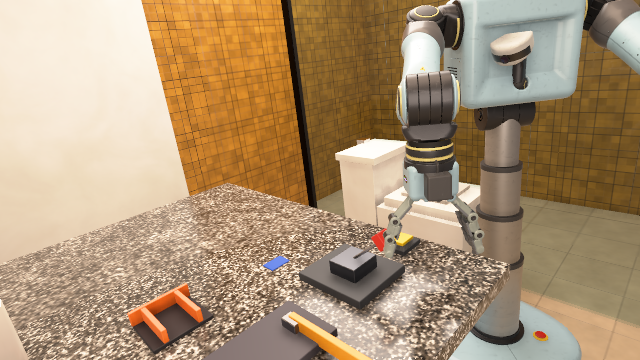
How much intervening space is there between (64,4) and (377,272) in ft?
7.10

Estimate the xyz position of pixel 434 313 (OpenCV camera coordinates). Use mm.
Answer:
(191, 223, 608)

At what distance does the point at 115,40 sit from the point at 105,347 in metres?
1.99

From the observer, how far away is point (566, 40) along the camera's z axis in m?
0.95

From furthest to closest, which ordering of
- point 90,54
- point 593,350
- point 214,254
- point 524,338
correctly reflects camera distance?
point 90,54 > point 593,350 > point 524,338 > point 214,254

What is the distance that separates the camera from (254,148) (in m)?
2.87

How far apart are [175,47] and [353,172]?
4.573ft

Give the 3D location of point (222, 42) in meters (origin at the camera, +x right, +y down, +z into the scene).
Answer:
(-0.681, -0.960, 2.546)

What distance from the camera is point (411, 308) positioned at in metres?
0.63

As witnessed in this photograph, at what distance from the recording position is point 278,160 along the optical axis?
305.3cm

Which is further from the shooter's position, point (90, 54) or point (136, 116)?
point (136, 116)

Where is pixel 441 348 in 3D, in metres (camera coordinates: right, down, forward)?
(0.179, 0.248, 0.537)

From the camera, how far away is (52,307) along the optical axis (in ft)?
2.48

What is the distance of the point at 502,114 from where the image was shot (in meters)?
1.06

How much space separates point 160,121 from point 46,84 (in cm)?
60.4

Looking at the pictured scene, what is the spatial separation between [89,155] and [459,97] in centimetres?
220.2

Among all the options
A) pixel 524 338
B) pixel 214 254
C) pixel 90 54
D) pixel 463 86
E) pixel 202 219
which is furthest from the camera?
pixel 90 54

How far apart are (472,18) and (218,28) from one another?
6.627ft

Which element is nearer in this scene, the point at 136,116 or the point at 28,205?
the point at 28,205

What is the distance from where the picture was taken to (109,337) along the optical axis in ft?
2.12

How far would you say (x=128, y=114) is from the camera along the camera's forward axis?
219.0 centimetres

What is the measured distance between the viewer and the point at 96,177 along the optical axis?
2.12 meters
